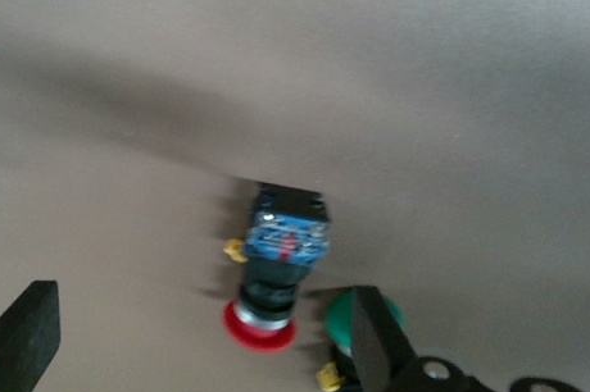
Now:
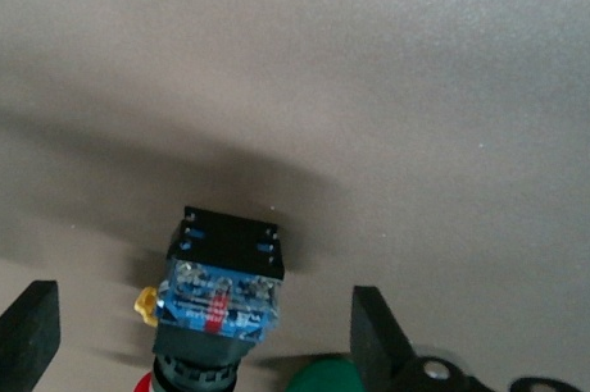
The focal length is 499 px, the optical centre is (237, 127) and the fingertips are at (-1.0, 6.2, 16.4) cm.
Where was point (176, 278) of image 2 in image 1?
[260, 225]
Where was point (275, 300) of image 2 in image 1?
[325, 237]
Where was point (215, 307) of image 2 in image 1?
[285, 243]
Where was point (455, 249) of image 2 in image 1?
[444, 206]
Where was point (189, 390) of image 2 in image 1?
[266, 302]
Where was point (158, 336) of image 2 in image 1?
[246, 266]
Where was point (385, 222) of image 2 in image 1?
[395, 189]
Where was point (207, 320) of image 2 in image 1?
[280, 253]
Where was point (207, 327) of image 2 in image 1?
[280, 257]
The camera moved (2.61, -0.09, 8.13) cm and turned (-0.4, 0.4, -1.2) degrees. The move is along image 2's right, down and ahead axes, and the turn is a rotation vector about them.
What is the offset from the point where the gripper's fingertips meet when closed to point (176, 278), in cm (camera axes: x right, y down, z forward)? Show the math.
In image 1: (260, 225)
Lens distortion: small
Without the rotation = (260, 225) rotated by (0.4, -0.4, 1.2) degrees = (254, 222)
Disparity in x = 254 − 176 = 78 px
Pixels from centre = 254 − 237 = 17 px
Depth = (focal length × move right − pixels from centre × move ahead) / disparity = (499 × 2.61 − 17 × 8.13) / 78 = (1302.39 − 138.21) / 78 = 1164.18 / 78 = 14.9 cm
Right of the camera = (x − centre x) × depth / focal length = (176 − 237) × 14.9 / 499 = -1.8 cm
Down from the camera = (y − centre y) × depth / focal length = (278 − 127) × 14.9 / 499 = 4.5 cm
Offset = (right, down, depth) − fingertips = (-1.8, 4.5, 14.9) − (-1.0, 6.2, 16.4) = (-0.8, -1.7, -1.5) cm
Would the fingertips close on that exact spot? no
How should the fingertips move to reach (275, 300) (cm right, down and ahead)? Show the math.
In image 1: (325, 237)
Lens distortion: small
Without the rotation = (325, 237) rotated by (0.4, -0.4, 1.2) degrees = (319, 235)
Disparity in y = 235 − 300 = -65 px
Pixels from centre = 235 − 127 = 108 px
Depth = (focal length × move down − pixels from centre × move ahead) / disparity = (499 × (-0.09) − 108 × 8.13) / (-65) = (-44.91 − 878.04) / (-65) = -922.95 / (-65) = 14.2 cm
Right of the camera = (x − centre x) × depth / focal length = (275 − 237) × 14.2 / 499 = 1.1 cm
Down from the camera = (y − centre y) × depth / focal length = (300 − 127) × 14.2 / 499 = 4.9 cm
Offset = (right, down, depth) − fingertips = (1.1, 4.9, 14.2) − (-1.0, 6.2, 16.4) = (2.1, -1.3, -2.2) cm
Would the fingertips close on that exact spot? maybe
